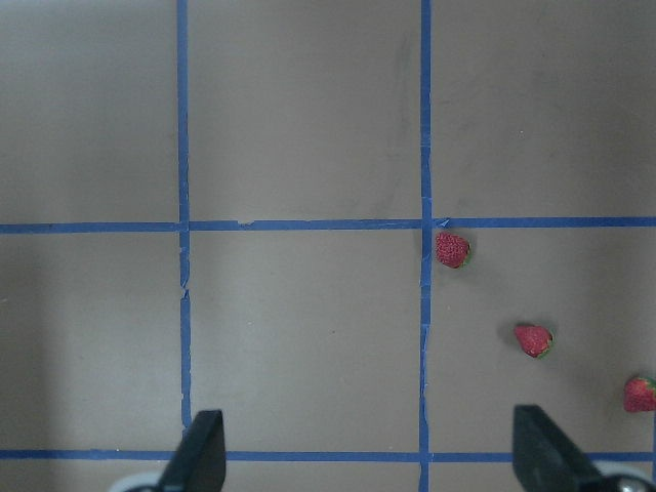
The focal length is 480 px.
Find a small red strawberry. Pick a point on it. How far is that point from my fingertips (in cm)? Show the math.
Where the fingertips would meet: pixel (365, 419), depth: about 16.0 cm
Small red strawberry: pixel (639, 388), depth: about 46.3 cm
Forward = object depth - fingertip depth = 46.3 - 16.0 = 30.3 cm
Right of the fingertips: about 29.1 cm
Down from the fingertips: about 8.1 cm
Straight-line distance = sqrt(forward^2 + right^2 + down^2) = sqrt(30.3^2 + 29.1^2 + 8.1^2) = 42.8 cm
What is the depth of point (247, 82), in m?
0.47
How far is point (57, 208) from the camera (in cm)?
48.4
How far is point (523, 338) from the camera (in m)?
0.46
